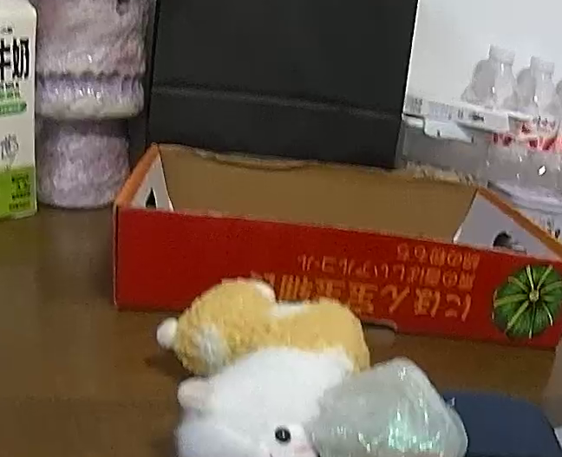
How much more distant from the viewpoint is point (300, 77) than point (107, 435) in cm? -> 35.4 cm
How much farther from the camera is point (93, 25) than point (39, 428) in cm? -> 29.2 cm
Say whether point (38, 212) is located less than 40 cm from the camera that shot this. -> no
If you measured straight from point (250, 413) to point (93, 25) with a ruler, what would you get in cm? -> 44.9 cm
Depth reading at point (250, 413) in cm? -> 25.2 cm
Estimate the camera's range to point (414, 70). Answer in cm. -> 77.4 cm
